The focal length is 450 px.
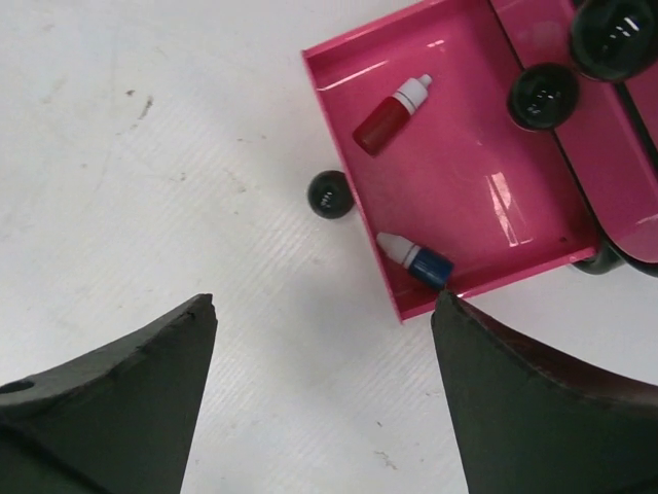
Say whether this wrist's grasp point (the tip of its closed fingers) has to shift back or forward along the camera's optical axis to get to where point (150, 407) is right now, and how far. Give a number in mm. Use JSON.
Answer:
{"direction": "back", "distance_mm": 56}

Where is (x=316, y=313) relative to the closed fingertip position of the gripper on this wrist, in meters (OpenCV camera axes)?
(-0.007, 0.026, 0.153)

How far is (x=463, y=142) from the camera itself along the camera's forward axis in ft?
0.954

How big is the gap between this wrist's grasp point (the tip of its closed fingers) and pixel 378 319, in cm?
15.7

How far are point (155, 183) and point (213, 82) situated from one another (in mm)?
81

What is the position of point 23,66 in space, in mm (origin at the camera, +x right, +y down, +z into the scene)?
(-220, -130, 317)

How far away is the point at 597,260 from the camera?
0.815 ft

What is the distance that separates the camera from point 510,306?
0.970 feet

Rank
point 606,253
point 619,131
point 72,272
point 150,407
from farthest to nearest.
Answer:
point 72,272 → point 606,253 → point 619,131 → point 150,407

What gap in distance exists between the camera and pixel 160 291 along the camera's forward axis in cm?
30.7

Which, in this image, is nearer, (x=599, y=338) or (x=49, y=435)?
(x=49, y=435)

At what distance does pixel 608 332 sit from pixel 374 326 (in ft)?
0.507

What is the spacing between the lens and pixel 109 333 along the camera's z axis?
0.308 m

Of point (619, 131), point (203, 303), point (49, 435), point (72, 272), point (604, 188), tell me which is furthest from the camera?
point (72, 272)

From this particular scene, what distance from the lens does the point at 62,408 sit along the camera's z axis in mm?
63

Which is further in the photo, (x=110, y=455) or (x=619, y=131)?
(x=619, y=131)

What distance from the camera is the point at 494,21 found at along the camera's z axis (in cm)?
27.1

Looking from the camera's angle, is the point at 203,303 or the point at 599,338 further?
the point at 599,338

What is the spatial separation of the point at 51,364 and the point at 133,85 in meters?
0.205

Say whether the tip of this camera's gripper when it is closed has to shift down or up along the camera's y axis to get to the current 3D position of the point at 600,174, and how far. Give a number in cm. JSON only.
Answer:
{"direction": "up", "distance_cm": 5.3}

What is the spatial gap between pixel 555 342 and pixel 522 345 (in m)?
0.229

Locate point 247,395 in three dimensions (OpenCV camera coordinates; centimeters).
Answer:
(-5.6, 10.2, 30.2)

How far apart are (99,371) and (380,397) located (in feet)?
0.795

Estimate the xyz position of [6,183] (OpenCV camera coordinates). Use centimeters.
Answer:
(-23.1, -4.5, 31.5)

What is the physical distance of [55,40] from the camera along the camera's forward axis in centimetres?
31.6

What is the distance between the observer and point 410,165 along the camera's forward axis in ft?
0.966
